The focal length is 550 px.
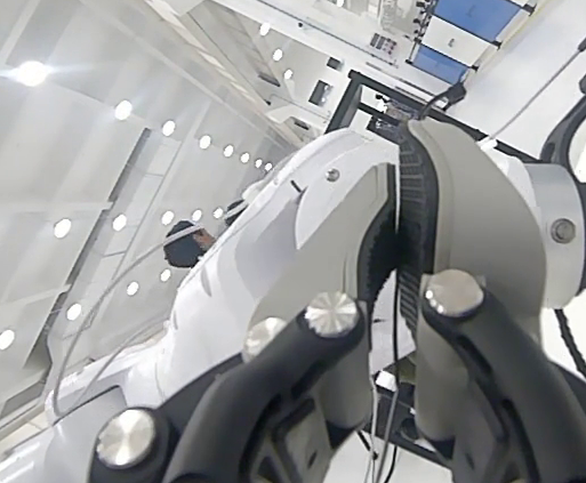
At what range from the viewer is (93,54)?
440.7 centimetres

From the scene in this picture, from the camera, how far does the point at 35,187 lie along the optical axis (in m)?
4.68

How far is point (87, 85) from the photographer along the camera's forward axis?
454.5 centimetres

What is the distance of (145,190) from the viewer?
5.89 meters

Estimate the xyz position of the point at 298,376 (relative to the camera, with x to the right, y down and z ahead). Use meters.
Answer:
(0.002, 0.019, 0.082)

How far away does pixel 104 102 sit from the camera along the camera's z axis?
4843 mm

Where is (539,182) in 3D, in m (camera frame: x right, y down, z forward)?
(0.123, -0.029, 0.257)

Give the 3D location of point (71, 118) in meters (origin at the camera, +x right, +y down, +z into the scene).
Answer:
(-1.770, -1.006, 4.590)

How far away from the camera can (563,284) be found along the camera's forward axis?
0.26 meters

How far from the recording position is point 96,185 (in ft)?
17.15

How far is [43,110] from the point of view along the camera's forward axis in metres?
4.30

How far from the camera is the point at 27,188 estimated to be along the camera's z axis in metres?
4.59
